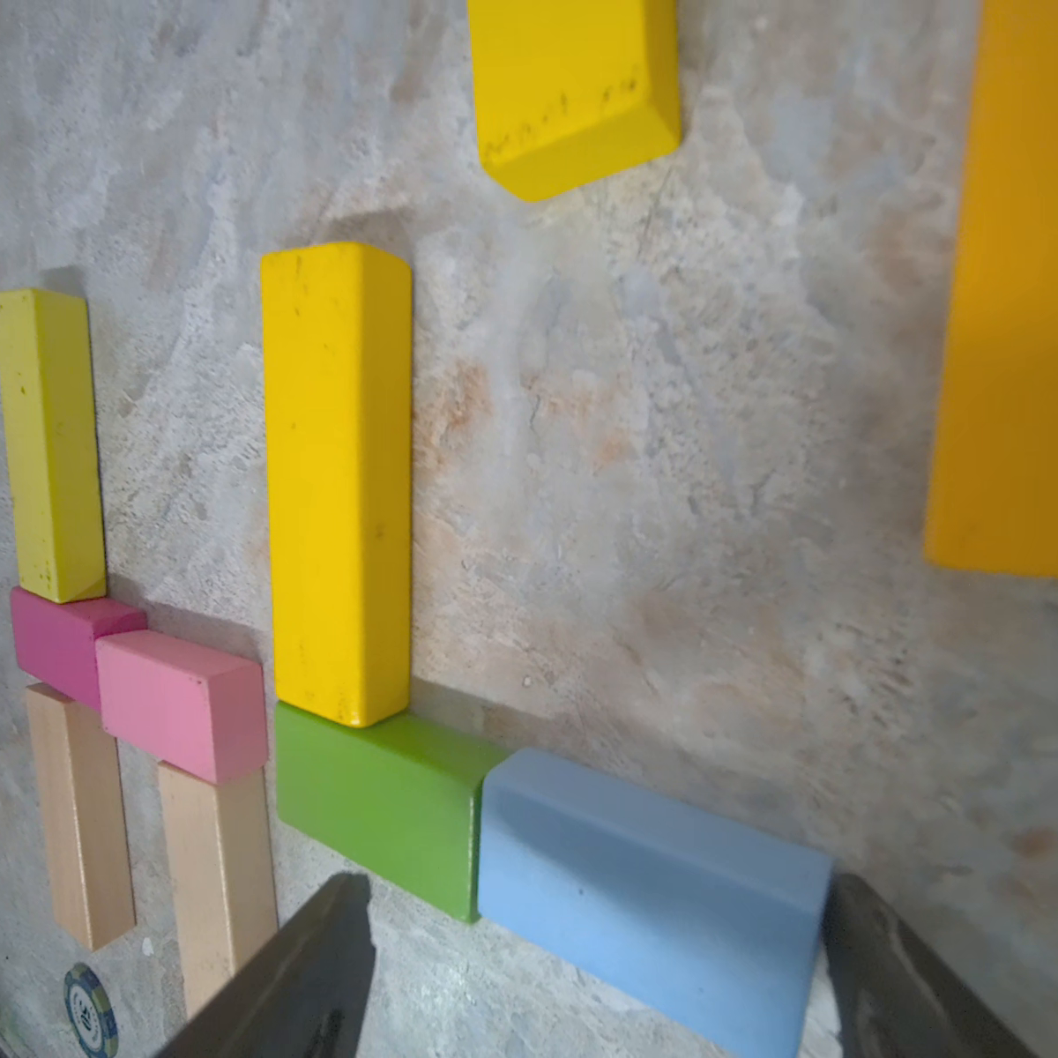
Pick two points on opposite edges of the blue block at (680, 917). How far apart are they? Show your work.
Real size ≈ 6.1 cm
Edge pixels: (480, 844), (813, 966)
Size in pixels = √((813 − 480)² + (966 − 844)²) = 355 px
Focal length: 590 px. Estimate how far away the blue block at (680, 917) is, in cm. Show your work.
Distance from the camera = focal length × real size / size in pixels = 590 × 6.1 / 355 = 10.1 cm
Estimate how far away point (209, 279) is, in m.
0.159
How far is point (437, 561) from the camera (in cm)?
13.2
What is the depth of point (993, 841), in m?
0.086
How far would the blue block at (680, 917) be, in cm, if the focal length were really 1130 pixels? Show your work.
Distance from the camera = focal length × real size / size in pixels = 1130 × 6.1 / 355 = 19.4 cm
